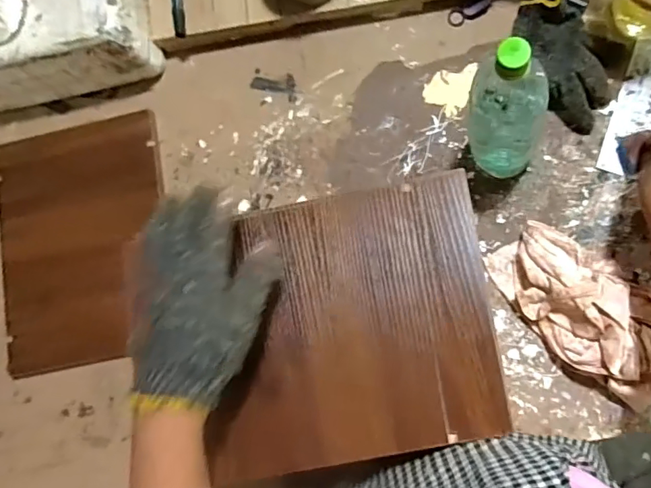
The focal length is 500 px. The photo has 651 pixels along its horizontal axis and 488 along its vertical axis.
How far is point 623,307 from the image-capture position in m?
0.50

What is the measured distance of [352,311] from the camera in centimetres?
44.4

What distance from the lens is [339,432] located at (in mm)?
417

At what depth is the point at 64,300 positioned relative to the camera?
0.78m

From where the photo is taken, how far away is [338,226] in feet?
1.53

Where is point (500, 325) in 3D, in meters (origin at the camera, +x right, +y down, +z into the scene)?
(0.216, 0.100, 0.579)

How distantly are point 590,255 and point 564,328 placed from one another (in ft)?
0.33

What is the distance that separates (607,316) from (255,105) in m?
0.54

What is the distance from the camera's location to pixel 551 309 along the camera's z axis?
54.9 centimetres

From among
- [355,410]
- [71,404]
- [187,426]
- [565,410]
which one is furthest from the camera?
[71,404]

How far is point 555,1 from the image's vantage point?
2.000ft

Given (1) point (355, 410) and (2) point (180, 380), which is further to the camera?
(1) point (355, 410)

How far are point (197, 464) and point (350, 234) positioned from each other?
0.22 metres

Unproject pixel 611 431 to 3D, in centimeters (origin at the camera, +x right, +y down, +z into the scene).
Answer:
(33.1, 21.8, 51.0)

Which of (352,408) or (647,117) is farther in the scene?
(647,117)

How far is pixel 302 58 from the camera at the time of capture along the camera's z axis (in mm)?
733

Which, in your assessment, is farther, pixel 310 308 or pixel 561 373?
pixel 561 373

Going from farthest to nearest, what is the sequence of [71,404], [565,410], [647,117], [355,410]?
[71,404] > [647,117] > [565,410] > [355,410]

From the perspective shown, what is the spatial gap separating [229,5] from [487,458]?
0.66 meters

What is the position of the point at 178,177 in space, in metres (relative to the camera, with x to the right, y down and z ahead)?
(-0.193, -0.087, 0.754)

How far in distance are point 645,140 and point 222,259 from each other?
19.76 inches

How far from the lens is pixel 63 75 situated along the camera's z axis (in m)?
0.75

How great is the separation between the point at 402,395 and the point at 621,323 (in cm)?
27.0
